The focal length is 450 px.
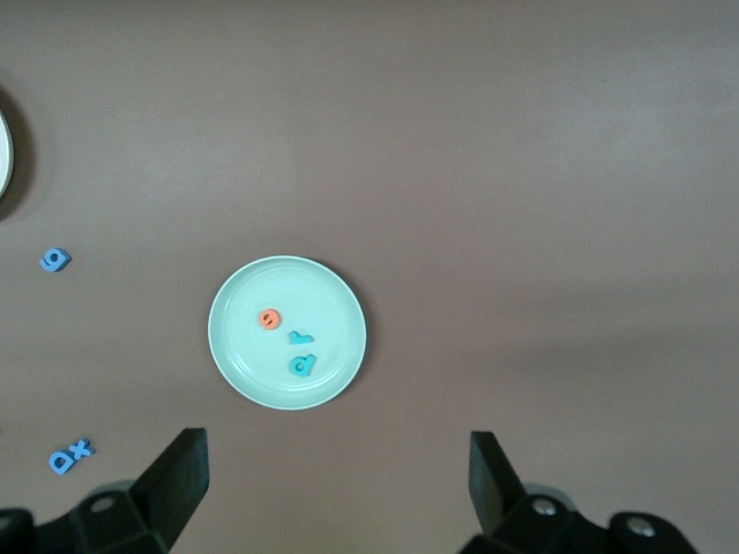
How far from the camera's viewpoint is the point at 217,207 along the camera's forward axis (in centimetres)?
55.9

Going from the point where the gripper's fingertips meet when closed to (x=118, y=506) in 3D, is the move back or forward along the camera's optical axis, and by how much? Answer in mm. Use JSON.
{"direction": "back", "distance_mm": 58}

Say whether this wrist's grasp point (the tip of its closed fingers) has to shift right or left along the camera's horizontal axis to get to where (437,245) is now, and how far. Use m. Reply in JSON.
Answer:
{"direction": "right", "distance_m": 0.091}

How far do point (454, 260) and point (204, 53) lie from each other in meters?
0.39

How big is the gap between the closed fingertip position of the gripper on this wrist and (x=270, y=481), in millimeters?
521

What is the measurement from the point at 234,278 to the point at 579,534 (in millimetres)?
500

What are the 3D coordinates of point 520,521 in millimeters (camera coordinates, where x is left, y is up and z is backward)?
(-33, -55, -100)

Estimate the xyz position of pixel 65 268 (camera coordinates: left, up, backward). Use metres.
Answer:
(0.401, 0.014, -0.578)

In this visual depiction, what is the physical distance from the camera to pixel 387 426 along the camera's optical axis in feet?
1.96

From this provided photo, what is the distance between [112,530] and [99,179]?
573 millimetres

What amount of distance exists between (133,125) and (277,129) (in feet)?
0.59

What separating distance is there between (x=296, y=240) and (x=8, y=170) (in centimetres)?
35.4

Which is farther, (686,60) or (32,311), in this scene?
(32,311)

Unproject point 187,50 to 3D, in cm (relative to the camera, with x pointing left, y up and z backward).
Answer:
(22.1, 27.4, -53.1)

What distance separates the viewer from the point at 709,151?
52.8cm

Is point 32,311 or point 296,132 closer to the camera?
point 296,132

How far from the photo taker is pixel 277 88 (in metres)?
0.53

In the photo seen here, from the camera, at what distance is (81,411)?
0.61m

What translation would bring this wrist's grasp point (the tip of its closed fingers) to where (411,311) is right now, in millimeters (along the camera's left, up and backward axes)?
(-61, 19, -407)

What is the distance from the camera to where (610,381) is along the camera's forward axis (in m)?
0.58

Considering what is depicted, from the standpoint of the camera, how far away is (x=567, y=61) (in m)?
0.52

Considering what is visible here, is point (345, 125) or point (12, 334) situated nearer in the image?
point (345, 125)

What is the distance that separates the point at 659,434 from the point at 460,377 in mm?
277

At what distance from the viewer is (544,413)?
586 millimetres

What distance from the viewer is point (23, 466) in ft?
2.05
